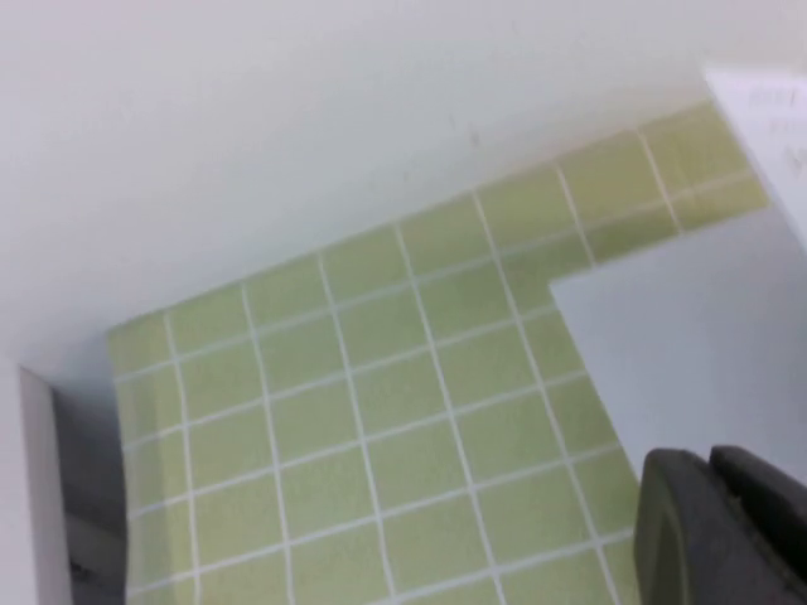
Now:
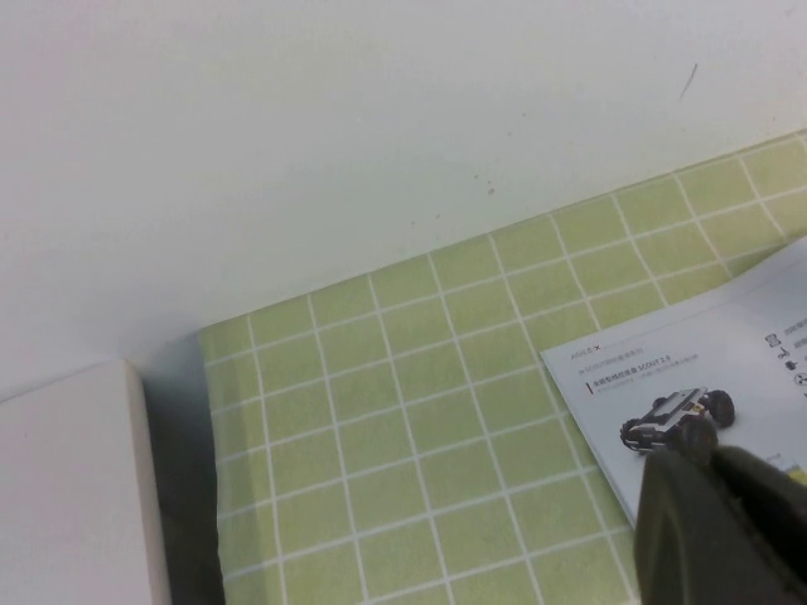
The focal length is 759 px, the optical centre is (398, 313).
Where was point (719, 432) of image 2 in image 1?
hidden
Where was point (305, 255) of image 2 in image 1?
[232, 239]
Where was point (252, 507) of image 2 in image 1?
[170, 581]
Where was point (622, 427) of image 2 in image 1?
hidden
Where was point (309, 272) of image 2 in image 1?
[241, 259]
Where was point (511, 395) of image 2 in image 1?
[504, 427]
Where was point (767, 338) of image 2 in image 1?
out of view
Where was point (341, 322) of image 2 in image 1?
[285, 322]
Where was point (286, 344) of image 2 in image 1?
[216, 353]
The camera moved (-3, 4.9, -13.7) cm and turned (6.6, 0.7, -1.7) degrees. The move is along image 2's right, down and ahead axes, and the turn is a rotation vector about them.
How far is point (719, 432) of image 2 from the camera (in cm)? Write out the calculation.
In image 1: hidden, so can't triangulate
Estimated depth ≈ 44.1 cm
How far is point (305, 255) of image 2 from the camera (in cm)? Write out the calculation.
In image 1: (232, 239)
Lens distortion: small
With the camera's turn undone = (232, 239) rotated by (-6.6, -0.7, 1.7) degrees = (224, 322)
Shift in x = 224 − 305 = -81 px
Pixels from centre = 224 − 398 = -174 px
Depth = (focal length × move right − pixels from centre × move ahead) ÷ shift = (759 × (-3) − (-174) × (-13.7)) ÷ (-81) = (-2277 − 2383.8) ÷ (-81) = -4660.8 ÷ (-81) = 57.5 cm
